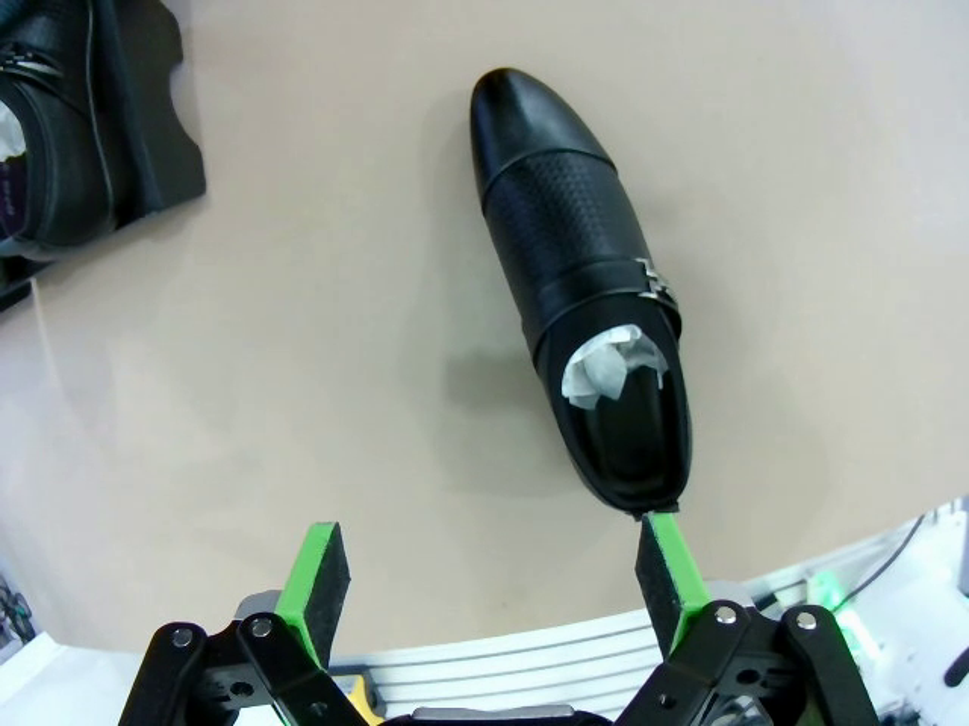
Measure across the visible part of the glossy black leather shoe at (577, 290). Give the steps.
Real span ≈ 7.5 cm
Edge pixels: (519, 310), (651, 266)
Span in the image = √((651 - 519)² + (310 - 266)²) = 139 px
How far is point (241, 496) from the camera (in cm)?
39.9
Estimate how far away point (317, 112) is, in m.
0.339
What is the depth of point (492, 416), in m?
0.367
